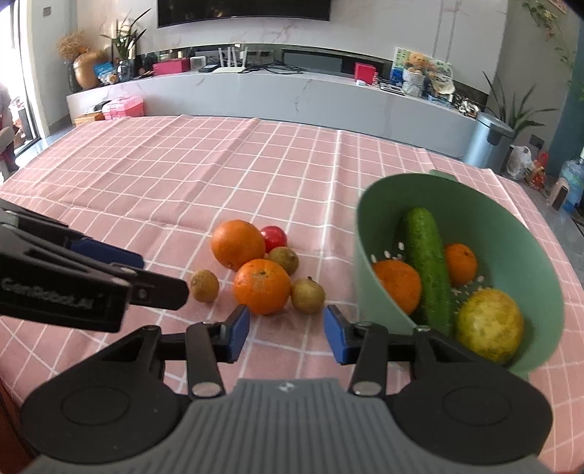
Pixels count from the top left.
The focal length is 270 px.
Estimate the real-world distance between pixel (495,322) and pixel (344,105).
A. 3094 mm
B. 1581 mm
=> B. 1581 mm
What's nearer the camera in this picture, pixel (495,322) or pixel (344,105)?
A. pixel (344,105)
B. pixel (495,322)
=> B. pixel (495,322)
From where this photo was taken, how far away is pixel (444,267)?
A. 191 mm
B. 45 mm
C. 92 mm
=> A. 191 mm
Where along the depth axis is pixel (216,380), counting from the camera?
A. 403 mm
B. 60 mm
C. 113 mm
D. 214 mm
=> B. 60 mm
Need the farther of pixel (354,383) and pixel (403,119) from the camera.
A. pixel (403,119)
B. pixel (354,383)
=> A. pixel (403,119)
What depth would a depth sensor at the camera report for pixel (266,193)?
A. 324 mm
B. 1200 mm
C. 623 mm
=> A. 324 mm
